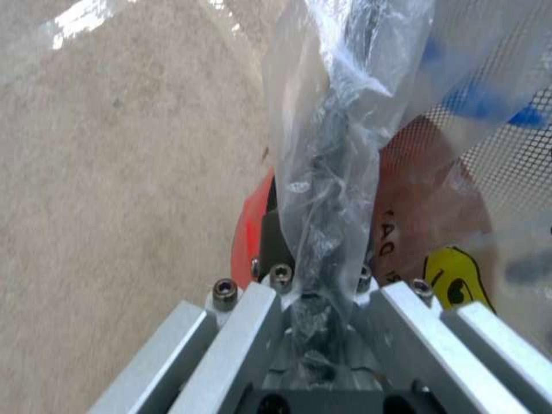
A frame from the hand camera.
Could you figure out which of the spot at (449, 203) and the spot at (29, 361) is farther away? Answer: The spot at (29, 361).
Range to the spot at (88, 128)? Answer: 17.4 inches.
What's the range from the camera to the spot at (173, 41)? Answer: 20.0 inches.
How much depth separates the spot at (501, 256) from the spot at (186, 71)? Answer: 12.0 inches.
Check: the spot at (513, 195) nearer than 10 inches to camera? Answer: Yes.
